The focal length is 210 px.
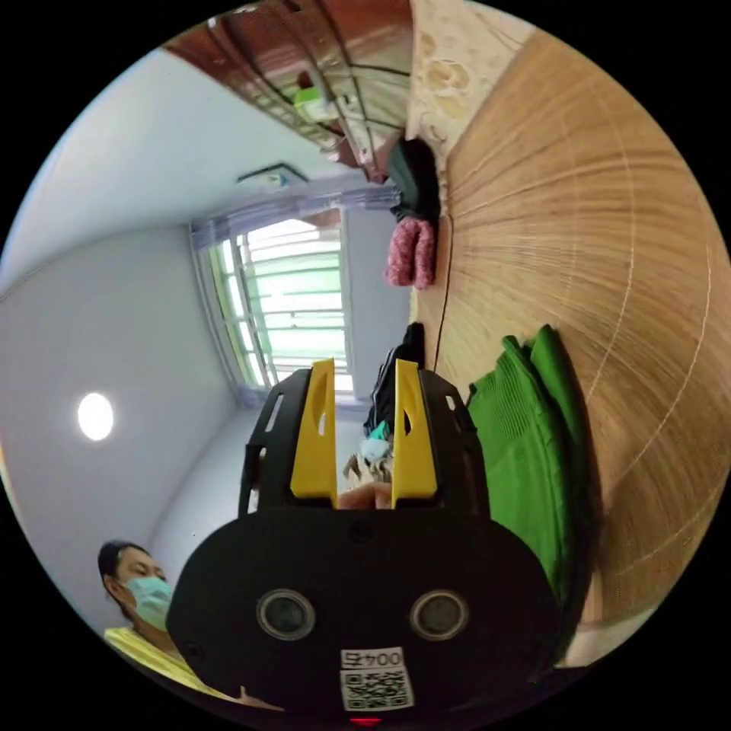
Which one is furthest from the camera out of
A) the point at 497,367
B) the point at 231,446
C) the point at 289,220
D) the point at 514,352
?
the point at 231,446

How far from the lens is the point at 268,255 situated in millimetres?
2077

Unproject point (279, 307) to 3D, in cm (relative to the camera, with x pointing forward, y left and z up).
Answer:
(243.5, 106.2, 78.5)

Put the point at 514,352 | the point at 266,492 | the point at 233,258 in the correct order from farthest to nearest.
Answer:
the point at 233,258 → the point at 514,352 → the point at 266,492

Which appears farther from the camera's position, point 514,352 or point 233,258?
point 233,258

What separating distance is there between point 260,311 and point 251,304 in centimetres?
16.3

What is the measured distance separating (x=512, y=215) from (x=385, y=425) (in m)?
0.813

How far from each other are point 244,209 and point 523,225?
2461 millimetres

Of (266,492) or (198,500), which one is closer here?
(266,492)

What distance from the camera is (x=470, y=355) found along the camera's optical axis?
374mm

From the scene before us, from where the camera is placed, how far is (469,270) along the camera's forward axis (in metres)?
0.368

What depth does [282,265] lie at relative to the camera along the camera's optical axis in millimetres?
2142

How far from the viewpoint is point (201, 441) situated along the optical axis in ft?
7.620

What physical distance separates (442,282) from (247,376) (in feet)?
10.927

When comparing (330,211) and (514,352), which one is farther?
(330,211)

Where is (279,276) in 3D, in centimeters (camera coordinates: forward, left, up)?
(222.2, 100.2, 109.5)

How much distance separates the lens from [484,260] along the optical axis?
0.294 meters

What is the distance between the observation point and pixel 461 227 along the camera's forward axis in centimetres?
37.8

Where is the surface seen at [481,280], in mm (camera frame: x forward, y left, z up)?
(315, -200, 155)

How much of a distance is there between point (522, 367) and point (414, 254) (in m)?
0.628

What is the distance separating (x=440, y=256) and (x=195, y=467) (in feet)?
11.069

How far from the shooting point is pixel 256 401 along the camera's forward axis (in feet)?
10.144

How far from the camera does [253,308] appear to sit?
2.469m
